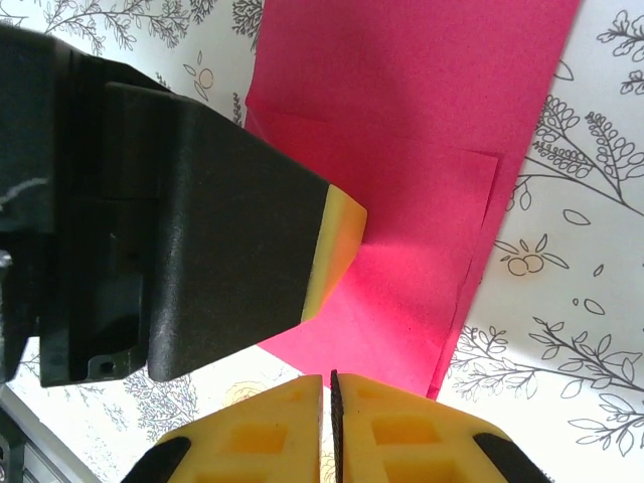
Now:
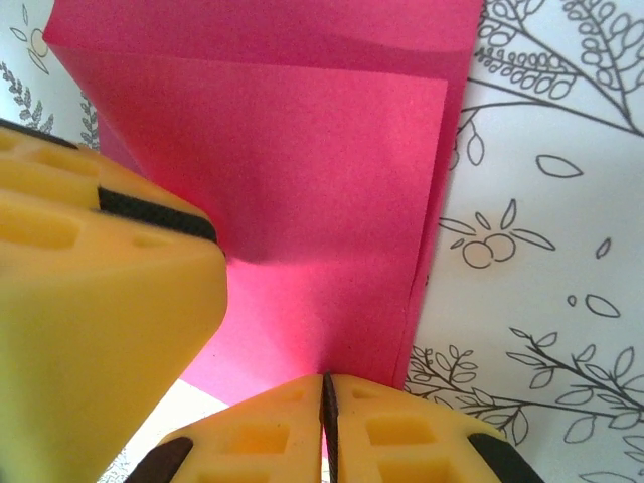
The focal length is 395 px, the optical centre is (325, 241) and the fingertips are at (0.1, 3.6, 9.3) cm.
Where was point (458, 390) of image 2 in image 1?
[491, 358]
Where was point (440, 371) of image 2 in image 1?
[480, 344]
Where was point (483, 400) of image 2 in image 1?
[508, 366]
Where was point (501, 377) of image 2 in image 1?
[523, 350]
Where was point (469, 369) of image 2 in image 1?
[501, 344]
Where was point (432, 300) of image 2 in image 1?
[483, 294]
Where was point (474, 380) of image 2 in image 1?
[504, 352]
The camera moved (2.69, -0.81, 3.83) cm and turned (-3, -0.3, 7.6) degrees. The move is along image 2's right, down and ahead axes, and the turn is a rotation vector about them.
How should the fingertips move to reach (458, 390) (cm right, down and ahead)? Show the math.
Match in image 1: (491, 358)
Lens distortion: small
Without the rotation = (491, 358) rotated by (3, 0.3, -7.6) degrees = (504, 313)
Parallax in y = 313 − 390 = -77 px
Pixels from centre = 313 − 241 = 72 px
Depth = (focal length × move down − pixels from centre × move ahead) ÷ parallax = (395 × (-0.81) − 72 × 3.83) ÷ (-77) = (-319.95 − 275.76) ÷ (-77) = -595.71 ÷ (-77) = 7.7 cm
Right of the camera = (x − centre x) × depth ÷ focal length = (458 − 325) × 7.7 ÷ 395 = 2.6 cm
Down from the camera = (y − centre y) × depth ÷ focal length = (390 − 241) × 7.7 ÷ 395 = 2.9 cm
From the fingertips = (right, down, depth) − fingertips = (2.6, 2.9, 7.7) − (0.1, 3.6, 9.3) = (2.5, -0.7, -1.6) cm
Between the fingers? maybe
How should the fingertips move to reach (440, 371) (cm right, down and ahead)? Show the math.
Match in image 1: (480, 344)
Lens distortion: small
Without the rotation = (480, 344) rotated by (3, 0.3, -7.6) degrees = (492, 301)
Parallax in y = 301 − 371 = -70 px
Pixels from centre = 301 − 241 = 60 px
Depth = (focal length × move down − pixels from centre × move ahead) ÷ parallax = (395 × (-0.81) − 60 × 3.83) ÷ (-70) = (-319.95 − 229.8) ÷ (-70) = -549.75 ÷ (-70) = 7.9 cm
Right of the camera = (x − centre x) × depth ÷ focal length = (440 − 325) × 7.9 ÷ 395 = 2.3 cm
Down from the camera = (y − centre y) × depth ÷ focal length = (371 − 241) × 7.9 ÷ 395 = 2.6 cm
From the fingertips = (right, down, depth) − fingertips = (2.3, 2.6, 7.9) − (0.1, 3.6, 9.3) = (2.2, -1.0, -1.4) cm
Between the fingers? maybe
